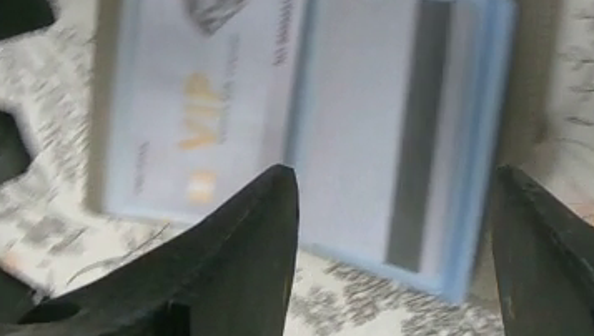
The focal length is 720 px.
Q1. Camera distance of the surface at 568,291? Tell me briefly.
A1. It's 0.080 m away.

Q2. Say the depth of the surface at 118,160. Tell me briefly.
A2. About 0.261 m from the camera.

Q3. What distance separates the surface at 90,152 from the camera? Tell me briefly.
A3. I'd estimate 0.267 m.

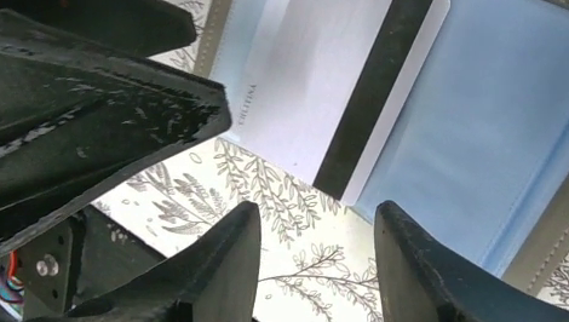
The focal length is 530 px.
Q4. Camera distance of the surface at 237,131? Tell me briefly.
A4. It's 0.212 m away.

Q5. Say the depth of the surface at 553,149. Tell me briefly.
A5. About 0.148 m from the camera.

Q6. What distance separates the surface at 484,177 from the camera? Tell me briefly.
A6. I'd estimate 0.164 m.

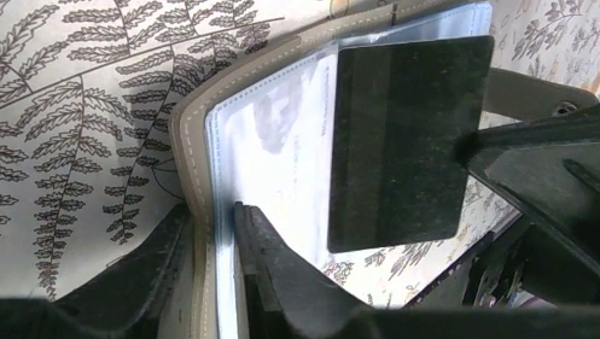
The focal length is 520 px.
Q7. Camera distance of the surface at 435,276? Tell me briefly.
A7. It's 0.346 m away.

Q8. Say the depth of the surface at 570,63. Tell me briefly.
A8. About 0.403 m from the camera.

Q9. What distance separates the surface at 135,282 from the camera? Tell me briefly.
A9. I'd estimate 0.084 m.

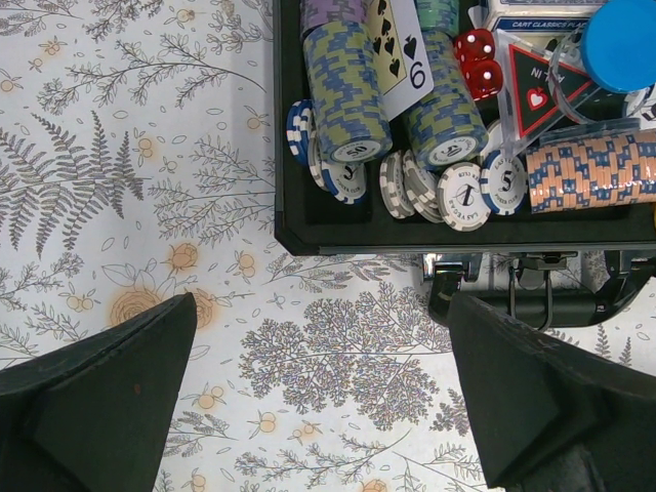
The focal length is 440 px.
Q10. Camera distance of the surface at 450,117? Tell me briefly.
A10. It's 0.226 m away.

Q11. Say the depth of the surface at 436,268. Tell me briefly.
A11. About 0.269 m from the camera.

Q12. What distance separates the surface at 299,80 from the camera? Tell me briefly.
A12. I'd estimate 0.258 m.

